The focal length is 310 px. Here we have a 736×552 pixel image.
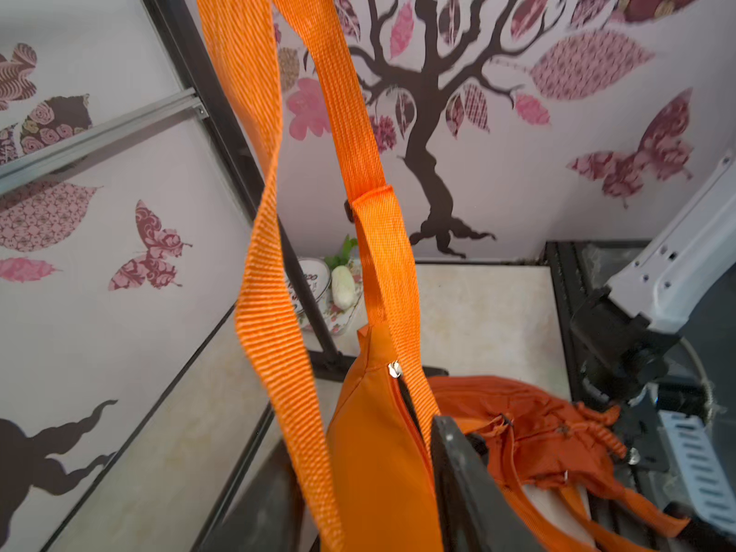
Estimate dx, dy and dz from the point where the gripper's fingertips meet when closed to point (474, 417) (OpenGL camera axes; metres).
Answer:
(0.145, -0.132, -0.331)

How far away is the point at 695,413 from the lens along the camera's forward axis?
0.389m

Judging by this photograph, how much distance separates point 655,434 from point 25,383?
0.876 metres

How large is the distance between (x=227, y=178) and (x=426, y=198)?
1.763 feet

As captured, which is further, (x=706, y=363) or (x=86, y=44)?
(x=86, y=44)

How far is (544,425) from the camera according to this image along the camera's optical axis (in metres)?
0.390

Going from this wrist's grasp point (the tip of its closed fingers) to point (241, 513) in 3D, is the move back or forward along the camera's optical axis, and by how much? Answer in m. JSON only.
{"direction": "back", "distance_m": 0.035}

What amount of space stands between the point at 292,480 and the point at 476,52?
2.040 feet

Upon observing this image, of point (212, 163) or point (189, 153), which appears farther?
point (212, 163)

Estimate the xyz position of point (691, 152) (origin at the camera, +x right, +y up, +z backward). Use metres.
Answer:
(0.540, 0.194, -0.514)

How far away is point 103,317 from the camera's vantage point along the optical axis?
0.566m

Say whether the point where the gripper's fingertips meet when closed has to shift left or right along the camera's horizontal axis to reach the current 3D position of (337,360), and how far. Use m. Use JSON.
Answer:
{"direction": "left", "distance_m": 0.052}

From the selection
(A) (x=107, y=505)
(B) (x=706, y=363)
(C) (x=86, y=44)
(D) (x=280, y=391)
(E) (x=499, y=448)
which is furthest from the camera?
(C) (x=86, y=44)

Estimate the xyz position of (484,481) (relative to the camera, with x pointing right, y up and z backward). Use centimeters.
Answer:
(2.5, -4.2, -6.9)

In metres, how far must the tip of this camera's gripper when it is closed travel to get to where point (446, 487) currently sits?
0.026

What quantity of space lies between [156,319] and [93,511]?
30.8cm

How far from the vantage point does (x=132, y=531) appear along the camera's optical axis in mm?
448

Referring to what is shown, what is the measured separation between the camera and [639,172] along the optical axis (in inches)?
21.83

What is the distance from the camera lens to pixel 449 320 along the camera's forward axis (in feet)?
1.971

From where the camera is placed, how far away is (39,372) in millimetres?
487

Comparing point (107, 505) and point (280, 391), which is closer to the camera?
point (280, 391)

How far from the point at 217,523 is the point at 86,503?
0.246 metres

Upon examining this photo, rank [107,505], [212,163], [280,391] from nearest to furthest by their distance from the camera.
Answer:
[280,391], [107,505], [212,163]

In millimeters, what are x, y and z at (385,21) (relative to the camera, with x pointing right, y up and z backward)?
(29, 412, -519)

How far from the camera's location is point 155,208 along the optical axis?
0.651 meters

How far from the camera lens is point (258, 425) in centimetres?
52.0

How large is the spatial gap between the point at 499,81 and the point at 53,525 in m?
1.003
